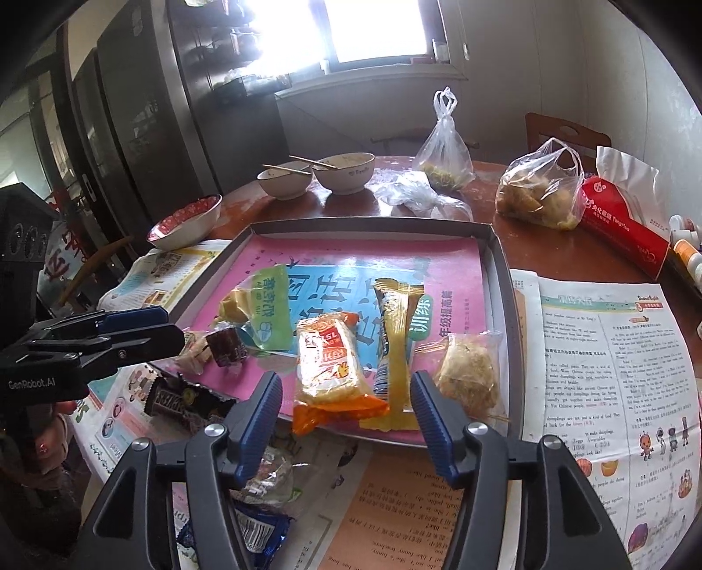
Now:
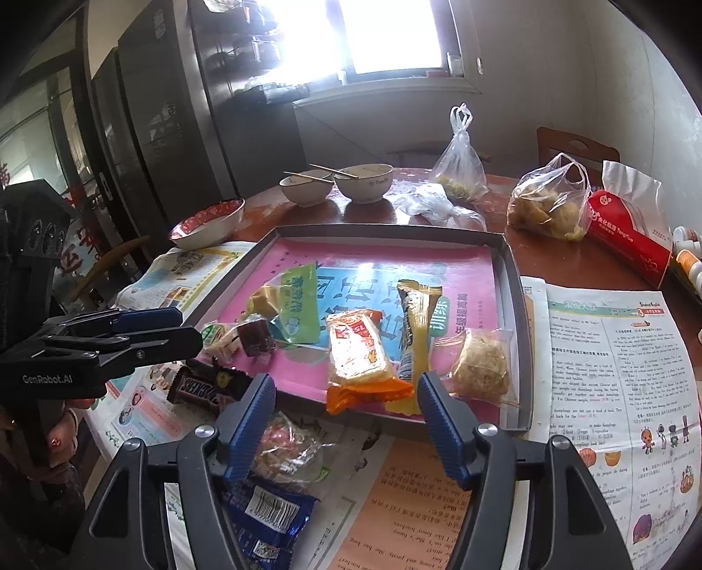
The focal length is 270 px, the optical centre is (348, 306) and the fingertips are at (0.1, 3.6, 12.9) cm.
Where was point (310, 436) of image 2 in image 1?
[280, 455]
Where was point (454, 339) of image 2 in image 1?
[436, 345]
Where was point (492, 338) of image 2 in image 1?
[478, 344]
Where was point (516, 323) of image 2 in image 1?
[505, 323]
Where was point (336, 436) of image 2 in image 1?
[309, 452]
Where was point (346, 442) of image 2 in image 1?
[319, 460]
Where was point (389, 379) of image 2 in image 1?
[360, 396]
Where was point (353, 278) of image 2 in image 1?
[329, 276]
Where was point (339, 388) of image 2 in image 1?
[306, 407]
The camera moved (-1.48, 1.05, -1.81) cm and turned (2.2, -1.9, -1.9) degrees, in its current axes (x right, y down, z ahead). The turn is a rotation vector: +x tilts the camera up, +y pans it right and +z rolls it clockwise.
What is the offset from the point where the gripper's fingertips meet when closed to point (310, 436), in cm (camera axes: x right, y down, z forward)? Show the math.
Match in image 1: (280, 455)
Lens distortion: too large to triangulate
Depth by eye: about 15.2 cm
Right of the camera: about -2.3 cm
Down from the camera: about 8.0 cm
Offset = (right, down, depth) - fingertips = (-2.3, 8.0, 15.2) - (0.1, 3.6, 12.9) = (-2.4, 4.4, 2.3) cm
Between the fingers? no
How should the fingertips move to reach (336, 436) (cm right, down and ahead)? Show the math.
Match in image 1: (309, 452)
Lens distortion: too large to triangulate
Depth by eye: about 17.8 cm
Right of the camera: about -0.9 cm
Down from the camera: about 9.3 cm
Offset = (right, down, depth) - fingertips = (-0.9, 9.3, 17.8) - (0.1, 3.6, 12.9) = (-1.0, 5.7, 4.9) cm
Between the fingers? no
